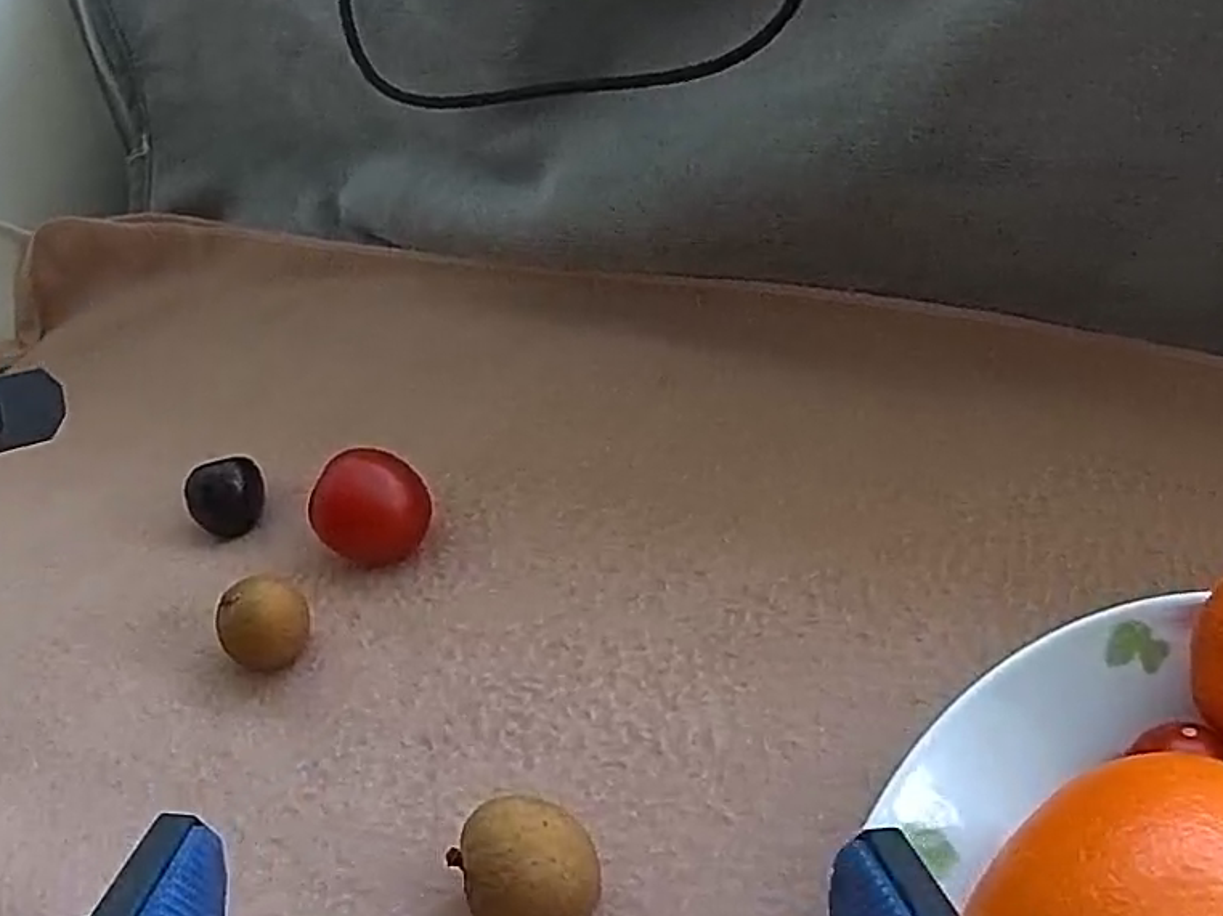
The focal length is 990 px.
Operator: Which side of the cherry tomato located at <365, 510> would you tap to send it away from the middle of the picture, left or right?
A. right
B. left
Robot: A.
Operator: Suppose the wrist-camera picture is spun 180 degrees. Of the small brown fruit located at <525, 857> or the dark fruit located at <222, 496>, which ends up closer to the image's bottom?
A. the small brown fruit
B. the dark fruit
Robot: B.
Operator: After flipping this image so left swaps with right, is the dark fruit located at <222, 496> on the right or left?
A. right
B. left
Robot: A.
Operator: If the aim is to nudge the small brown fruit located at <525, 857> so it ends up further from the dark fruit located at <222, 496>, should the gripper contact the small brown fruit located at <525, 857> on its right or left side from the camera's perspective?
A. right
B. left
Robot: B.
Operator: If the cherry tomato located at <365, 510> were perfectly sharp in this shot, would any blur on the small brown fruit located at <525, 857> come from it being in front of the focus or behind the focus?
A. behind the focus
B. in front of the focus
Robot: B.
Operator: Pulled directly away from the camera, would the small brown fruit located at <525, 857> lead the way ahead of the cherry tomato located at <365, 510>?
A. no
B. yes
Robot: A.
